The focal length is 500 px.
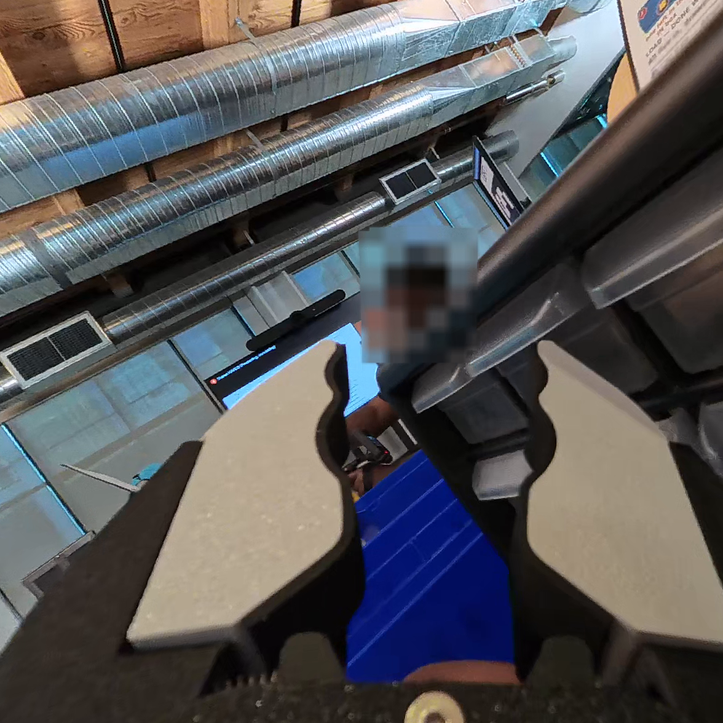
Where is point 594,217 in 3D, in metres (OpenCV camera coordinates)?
(0.048, -0.029, 0.095)

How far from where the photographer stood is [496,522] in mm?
214

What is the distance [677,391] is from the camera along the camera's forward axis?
109 mm

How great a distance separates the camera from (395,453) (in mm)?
3338

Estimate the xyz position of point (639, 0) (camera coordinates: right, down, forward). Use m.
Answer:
(0.212, -0.270, 0.354)

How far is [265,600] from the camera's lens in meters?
0.066

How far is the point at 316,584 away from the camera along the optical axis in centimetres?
6.8

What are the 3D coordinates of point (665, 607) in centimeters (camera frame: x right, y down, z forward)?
(4.0, 3.2, 5.7)

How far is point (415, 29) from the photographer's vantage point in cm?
338.8

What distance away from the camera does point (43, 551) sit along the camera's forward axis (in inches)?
181.18

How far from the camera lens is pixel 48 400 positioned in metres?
4.939

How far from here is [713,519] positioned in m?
0.067
